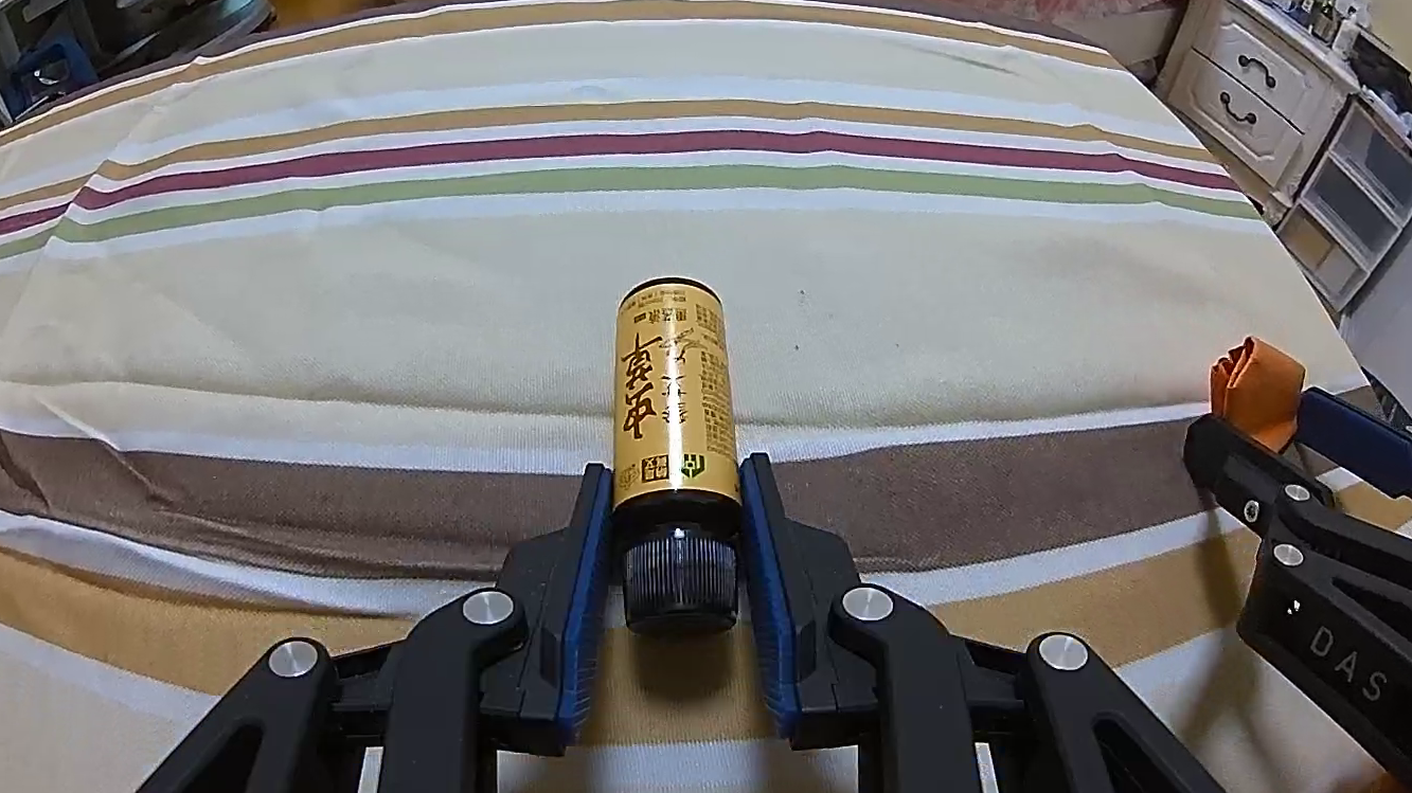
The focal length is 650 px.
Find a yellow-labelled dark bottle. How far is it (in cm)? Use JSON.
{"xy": [675, 435], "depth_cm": 11.2}
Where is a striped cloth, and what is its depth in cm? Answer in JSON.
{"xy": [245, 349], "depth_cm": 15.0}
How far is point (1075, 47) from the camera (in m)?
0.30
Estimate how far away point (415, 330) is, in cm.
15.8
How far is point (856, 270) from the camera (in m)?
0.18
